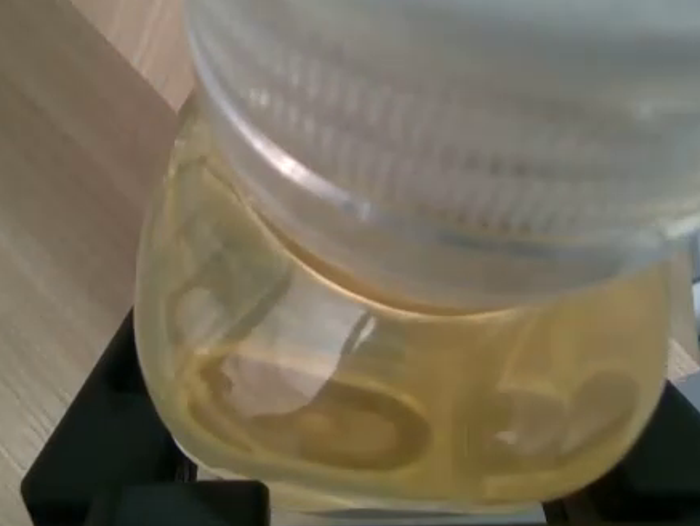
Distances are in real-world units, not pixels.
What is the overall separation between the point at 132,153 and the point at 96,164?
1.56 inches

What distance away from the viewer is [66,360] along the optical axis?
12.72 inches

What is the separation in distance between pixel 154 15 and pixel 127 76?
7.2cm

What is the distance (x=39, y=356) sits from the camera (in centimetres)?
31.4

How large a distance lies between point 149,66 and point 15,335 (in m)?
0.290

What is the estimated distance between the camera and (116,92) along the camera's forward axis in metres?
0.477

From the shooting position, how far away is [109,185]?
1.355ft

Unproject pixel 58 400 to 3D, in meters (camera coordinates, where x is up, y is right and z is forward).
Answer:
(-0.085, -0.180, 0.308)

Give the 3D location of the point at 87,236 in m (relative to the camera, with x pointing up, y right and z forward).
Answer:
(0.020, -0.198, 0.376)

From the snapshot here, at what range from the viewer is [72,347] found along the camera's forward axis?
0.329m

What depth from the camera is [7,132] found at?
0.379m

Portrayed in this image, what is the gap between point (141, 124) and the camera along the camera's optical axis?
47.6cm

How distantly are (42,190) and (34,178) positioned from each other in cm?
1.1

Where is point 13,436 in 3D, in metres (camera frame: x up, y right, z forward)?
(-0.100, -0.194, 0.284)

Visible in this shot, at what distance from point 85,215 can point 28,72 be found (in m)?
0.151

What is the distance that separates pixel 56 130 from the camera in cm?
40.8

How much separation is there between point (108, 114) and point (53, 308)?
204 millimetres

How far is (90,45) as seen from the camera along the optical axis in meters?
0.490
